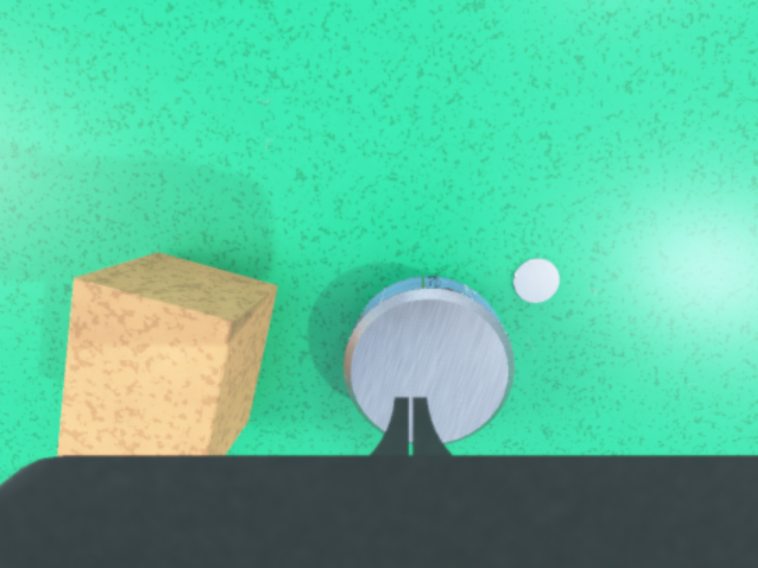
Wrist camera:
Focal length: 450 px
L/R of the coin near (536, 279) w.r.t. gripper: right
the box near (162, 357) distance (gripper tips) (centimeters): 12.0
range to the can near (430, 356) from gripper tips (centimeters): 8.7
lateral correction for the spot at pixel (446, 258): right
